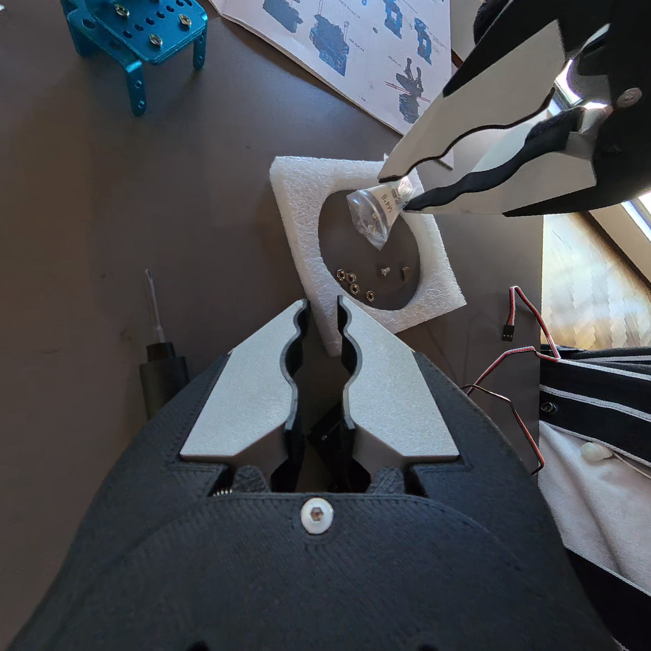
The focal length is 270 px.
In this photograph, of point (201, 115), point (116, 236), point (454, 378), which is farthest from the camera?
point (454, 378)

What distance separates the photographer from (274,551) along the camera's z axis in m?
0.05

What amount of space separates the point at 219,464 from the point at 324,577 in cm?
3.2

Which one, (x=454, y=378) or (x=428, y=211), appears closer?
(x=428, y=211)

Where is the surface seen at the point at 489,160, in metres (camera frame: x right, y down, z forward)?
(0.099, -0.100, 0.165)

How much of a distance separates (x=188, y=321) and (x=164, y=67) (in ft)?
0.45

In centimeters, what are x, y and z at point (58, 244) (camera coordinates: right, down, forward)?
(-10.8, -3.3, 11.1)

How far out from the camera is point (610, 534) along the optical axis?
0.17 meters

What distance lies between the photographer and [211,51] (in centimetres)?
16.0

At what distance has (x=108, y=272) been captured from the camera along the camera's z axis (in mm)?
117

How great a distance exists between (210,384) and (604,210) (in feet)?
15.49

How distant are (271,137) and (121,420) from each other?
17.2 cm

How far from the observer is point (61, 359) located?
10.5cm

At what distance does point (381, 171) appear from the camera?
176mm

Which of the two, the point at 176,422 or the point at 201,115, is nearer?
the point at 176,422

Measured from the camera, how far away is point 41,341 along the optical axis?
0.337 ft

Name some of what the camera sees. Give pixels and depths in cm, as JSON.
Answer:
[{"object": "blue metal bracket", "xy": [141, 32], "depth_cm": 11.6}, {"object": "white foam square", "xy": [299, 197], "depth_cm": 15.7}, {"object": "printed instruction sheet", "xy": [352, 45], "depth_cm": 22.1}, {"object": "black plug", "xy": [507, 331], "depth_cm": 23.8}, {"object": "black-handled screwdriver", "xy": [162, 366], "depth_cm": 10.7}]

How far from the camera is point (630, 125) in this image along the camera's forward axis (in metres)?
0.10
